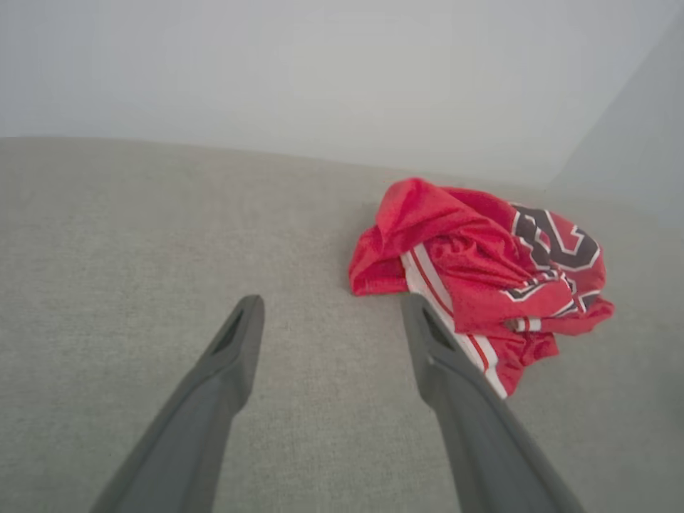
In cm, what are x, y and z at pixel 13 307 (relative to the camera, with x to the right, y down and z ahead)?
(-22.8, 3.6, 23.3)

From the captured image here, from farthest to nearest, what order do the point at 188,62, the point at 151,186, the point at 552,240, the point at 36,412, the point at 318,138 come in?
the point at 318,138 → the point at 188,62 → the point at 151,186 → the point at 552,240 → the point at 36,412

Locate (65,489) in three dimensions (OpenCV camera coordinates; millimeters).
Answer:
(-145, 123, 178)

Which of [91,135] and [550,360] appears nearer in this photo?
[550,360]

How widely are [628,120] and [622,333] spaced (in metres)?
0.613

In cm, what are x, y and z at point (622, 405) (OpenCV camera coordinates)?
(23.3, 12.4, 28.8)

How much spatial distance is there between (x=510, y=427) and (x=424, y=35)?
0.566 metres

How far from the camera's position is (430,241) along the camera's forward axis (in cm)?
27.4

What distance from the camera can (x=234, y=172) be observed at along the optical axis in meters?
0.387

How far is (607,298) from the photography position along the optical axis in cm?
37.1

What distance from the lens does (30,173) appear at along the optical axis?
1.090ft

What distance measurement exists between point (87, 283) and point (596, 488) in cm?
39.3

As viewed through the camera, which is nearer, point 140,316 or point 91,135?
point 140,316

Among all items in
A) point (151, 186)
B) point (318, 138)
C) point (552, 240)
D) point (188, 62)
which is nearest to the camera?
point (552, 240)

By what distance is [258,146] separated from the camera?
0.567 meters

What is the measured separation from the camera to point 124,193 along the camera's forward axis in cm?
33.0

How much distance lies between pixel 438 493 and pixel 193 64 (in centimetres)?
53.8

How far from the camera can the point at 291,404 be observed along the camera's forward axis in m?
0.229

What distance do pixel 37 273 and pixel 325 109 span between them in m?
0.433

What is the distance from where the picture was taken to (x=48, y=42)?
0.401 meters

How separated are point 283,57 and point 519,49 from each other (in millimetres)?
376

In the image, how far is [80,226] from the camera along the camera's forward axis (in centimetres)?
29.1

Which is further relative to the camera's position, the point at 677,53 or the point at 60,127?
the point at 677,53
